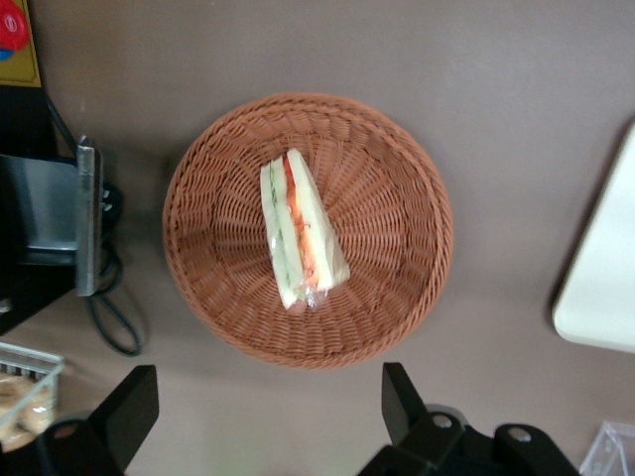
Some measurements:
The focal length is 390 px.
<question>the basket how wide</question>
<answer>Approx. 29.0 cm</answer>
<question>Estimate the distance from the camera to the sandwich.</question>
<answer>Approx. 34.2 cm</answer>
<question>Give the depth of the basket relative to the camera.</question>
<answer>Approx. 41.1 cm</answer>
